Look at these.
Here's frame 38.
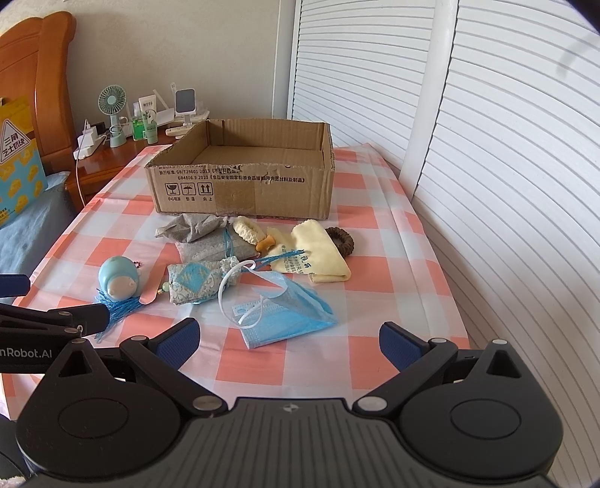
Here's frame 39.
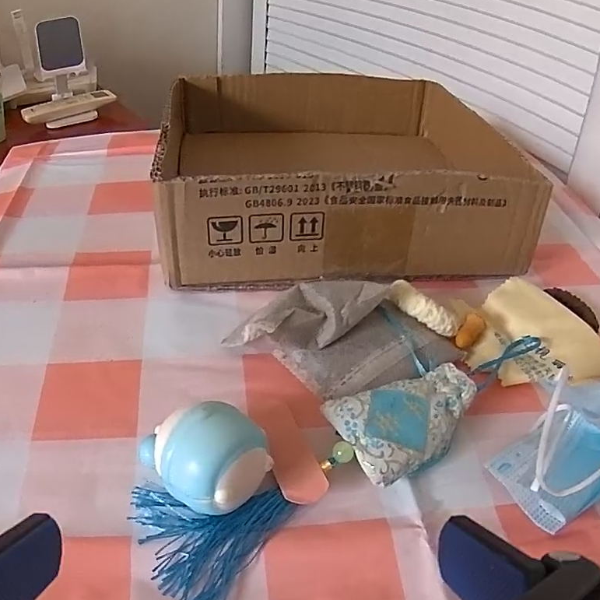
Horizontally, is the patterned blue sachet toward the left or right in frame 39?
right

